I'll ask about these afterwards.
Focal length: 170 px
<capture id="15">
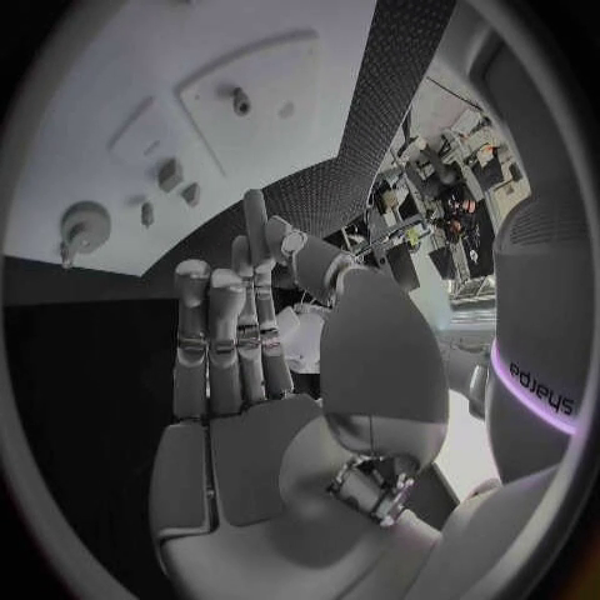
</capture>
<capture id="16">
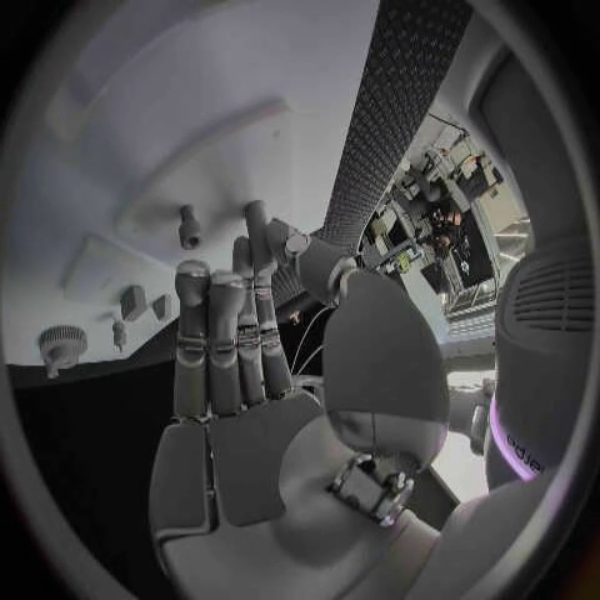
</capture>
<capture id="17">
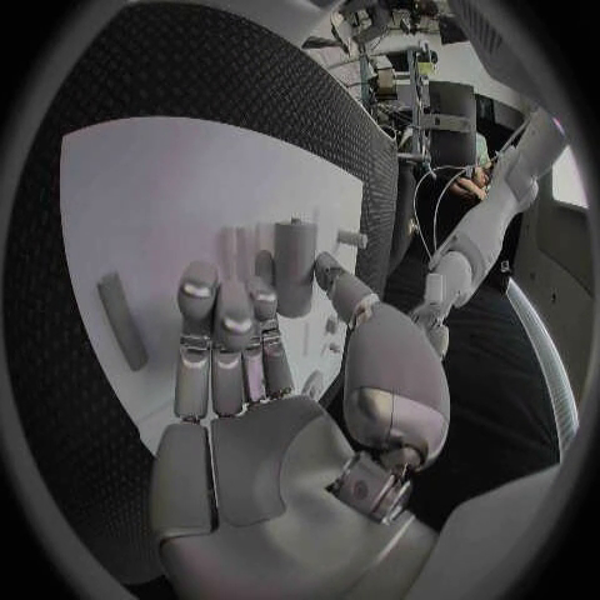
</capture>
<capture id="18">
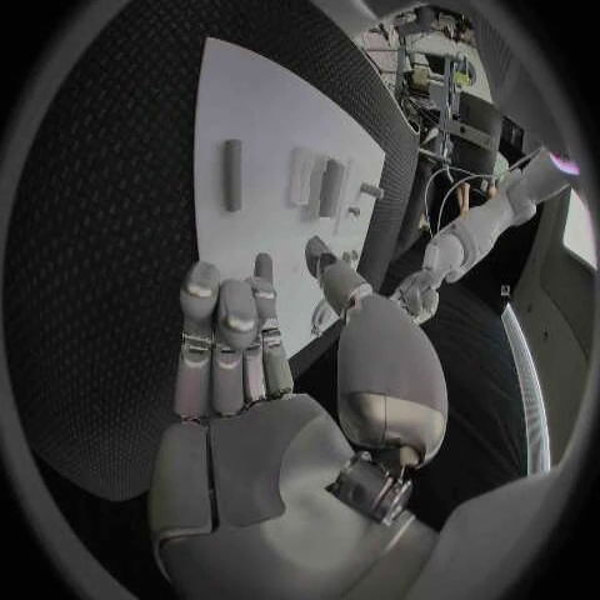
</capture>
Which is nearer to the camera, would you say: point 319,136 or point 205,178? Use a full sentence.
Comparing point 319,136 with point 205,178, the nearer to the camera is point 205,178.
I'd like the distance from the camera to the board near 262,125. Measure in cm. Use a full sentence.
Seen from the camera, the board near 262,125 lies at a depth of 13.1 cm.
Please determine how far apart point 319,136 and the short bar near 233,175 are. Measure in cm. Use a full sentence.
Measured in 3D, the distance from point 319,136 to the short bar near 233,175 is 13.1 cm.
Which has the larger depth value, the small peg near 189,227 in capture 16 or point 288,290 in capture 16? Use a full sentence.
Of the small peg near 189,227 in capture 16 and point 288,290 in capture 16, the one with the larger depth is point 288,290 in capture 16.
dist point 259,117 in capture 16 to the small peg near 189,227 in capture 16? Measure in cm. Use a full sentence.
Point 259,117 in capture 16 and the small peg near 189,227 in capture 16 are 5.9 cm apart.
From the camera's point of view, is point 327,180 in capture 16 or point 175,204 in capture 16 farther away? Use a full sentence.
Between point 175,204 in capture 16 and point 327,180 in capture 16, the one lying at greater depth is point 327,180 in capture 16.
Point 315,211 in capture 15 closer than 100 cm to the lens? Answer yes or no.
yes
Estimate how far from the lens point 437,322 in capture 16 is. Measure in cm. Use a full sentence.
The depth at point 437,322 in capture 16 is 256.3 cm.
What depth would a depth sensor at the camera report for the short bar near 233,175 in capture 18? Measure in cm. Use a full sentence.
The depth of the short bar near 233,175 in capture 18 is 12.6 cm.
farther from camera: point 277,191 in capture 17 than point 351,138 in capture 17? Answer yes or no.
no
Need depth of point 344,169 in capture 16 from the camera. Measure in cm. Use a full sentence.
Point 344,169 in capture 16 lies at roughly 14.2 cm from the camera.
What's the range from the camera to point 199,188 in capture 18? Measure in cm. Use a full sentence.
The range from the camera to point 199,188 in capture 18 is 12.1 cm.
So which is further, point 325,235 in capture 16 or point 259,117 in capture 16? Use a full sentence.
Comparing point 325,235 in capture 16 with point 259,117 in capture 16, the object at greater depth is point 325,235 in capture 16.
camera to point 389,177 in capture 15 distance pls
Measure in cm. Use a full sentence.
Relative to the camera, point 389,177 in capture 15 sits at a depth of 100.9 cm.
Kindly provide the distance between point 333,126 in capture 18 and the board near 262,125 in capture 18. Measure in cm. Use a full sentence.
The straight-line distance between point 333,126 in capture 18 and the board near 262,125 in capture 18 is 11.6 cm.
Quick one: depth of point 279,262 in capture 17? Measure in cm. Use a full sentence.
In camera coordinates, point 279,262 in capture 17 has a depth of 13.5 cm.
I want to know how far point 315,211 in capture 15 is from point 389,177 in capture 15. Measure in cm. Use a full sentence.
Between point 315,211 in capture 15 and point 389,177 in capture 15, the distance is 105.2 cm.
